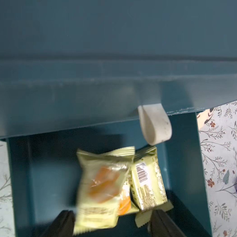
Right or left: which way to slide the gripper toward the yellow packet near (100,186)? Hmm, left.
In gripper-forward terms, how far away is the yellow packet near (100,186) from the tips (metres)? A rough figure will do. Approximately 0.06m.
